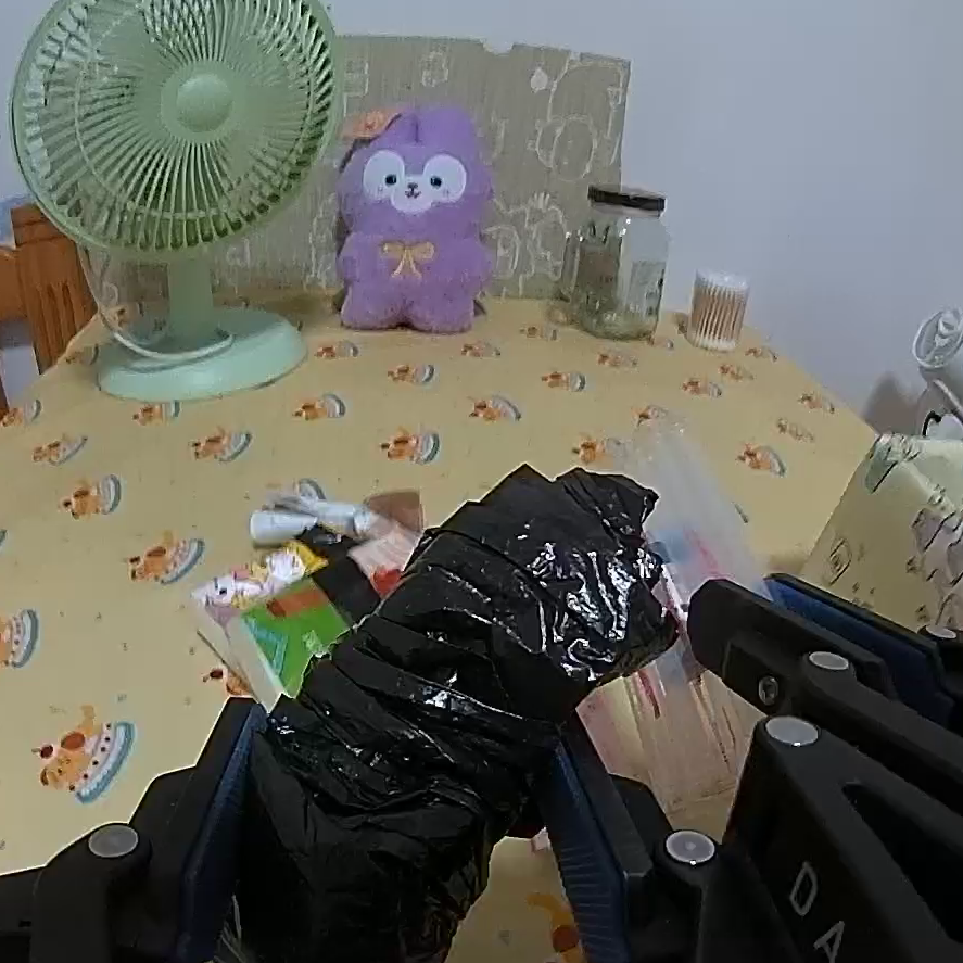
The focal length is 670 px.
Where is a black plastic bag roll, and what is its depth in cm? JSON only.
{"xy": [408, 750], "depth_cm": 9.8}
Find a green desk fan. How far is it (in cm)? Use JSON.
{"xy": [173, 89], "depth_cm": 30.4}
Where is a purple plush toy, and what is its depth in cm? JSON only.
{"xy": [415, 191], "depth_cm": 52.8}
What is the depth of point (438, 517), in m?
0.343
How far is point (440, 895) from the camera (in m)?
0.089
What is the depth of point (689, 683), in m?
0.132
